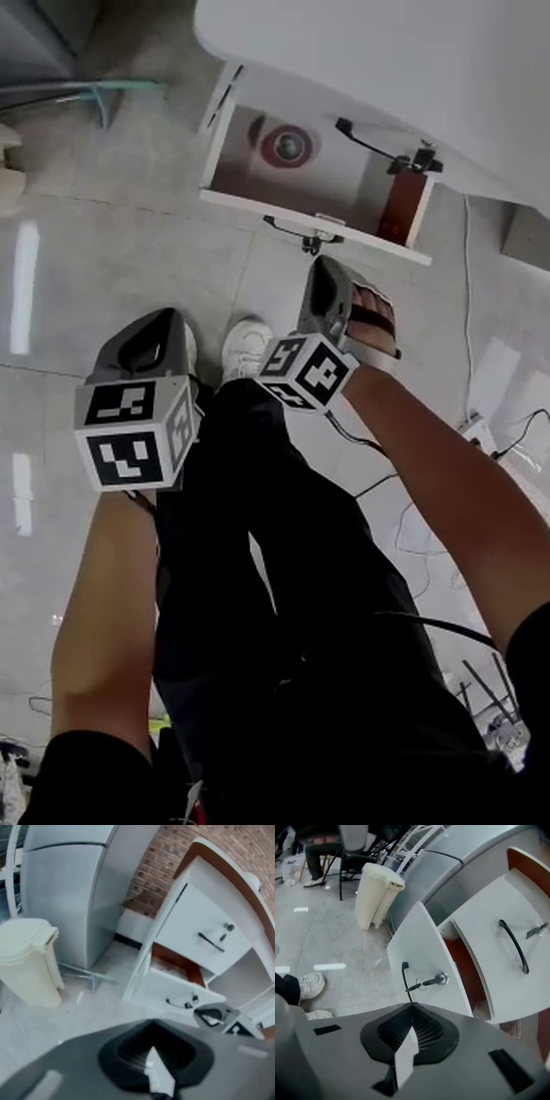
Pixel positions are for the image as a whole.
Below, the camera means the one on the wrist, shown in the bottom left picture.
between the spot at (x=107, y=993) and the spot at (x=109, y=934) which is further from camera

Farther: the spot at (x=109, y=934)

please estimate depth for the spot at (x=69, y=921)

Roughly 0.376m from the viewpoint.

Of the drawer at (x=172, y=990) and the spot at (x=106, y=972), which one is farther from the camera?

The spot at (x=106, y=972) is more distant.

The spot at (x=83, y=952) and the spot at (x=87, y=984): which one is nearer to the camera?

the spot at (x=83, y=952)

What's the distance to the spot at (x=129, y=988) from the camera position?

The spot at (x=129, y=988) sits about 0.507m away.

how far the drawer at (x=172, y=990) from the spot at (x=107, y=993)

My estimate is 0.484m.

